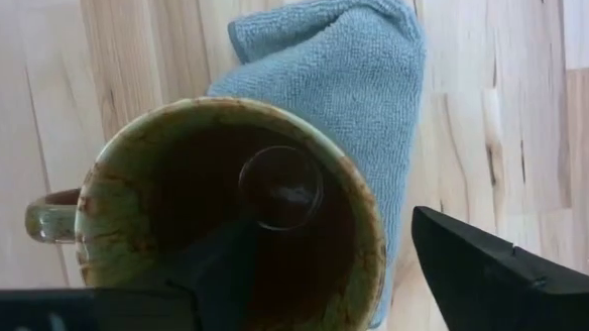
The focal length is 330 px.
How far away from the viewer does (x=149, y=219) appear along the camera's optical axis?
0.451ft

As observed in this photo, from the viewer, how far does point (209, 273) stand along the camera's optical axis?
0.067 metres

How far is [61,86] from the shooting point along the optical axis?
22.0cm

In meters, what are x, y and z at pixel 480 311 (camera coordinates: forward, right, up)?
(0.071, 0.042, -0.033)

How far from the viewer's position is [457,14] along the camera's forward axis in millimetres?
204

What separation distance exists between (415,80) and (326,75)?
51mm

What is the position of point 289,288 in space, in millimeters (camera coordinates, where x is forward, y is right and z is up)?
(150, -2, -56)

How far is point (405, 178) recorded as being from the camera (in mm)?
199

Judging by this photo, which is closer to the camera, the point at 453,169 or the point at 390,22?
the point at 390,22

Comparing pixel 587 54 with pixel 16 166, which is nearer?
pixel 587 54

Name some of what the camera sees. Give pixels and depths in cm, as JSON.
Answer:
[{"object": "nubby grey cloth", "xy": [354, 90], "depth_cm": 18.9}]

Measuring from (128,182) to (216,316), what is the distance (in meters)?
0.068

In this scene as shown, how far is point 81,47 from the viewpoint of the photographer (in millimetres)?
217

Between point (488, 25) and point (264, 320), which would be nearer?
point (264, 320)

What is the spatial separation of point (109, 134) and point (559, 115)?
0.298 meters

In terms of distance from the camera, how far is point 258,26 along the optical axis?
0.185 meters

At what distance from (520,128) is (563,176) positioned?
1.70 inches

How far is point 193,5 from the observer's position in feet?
0.693
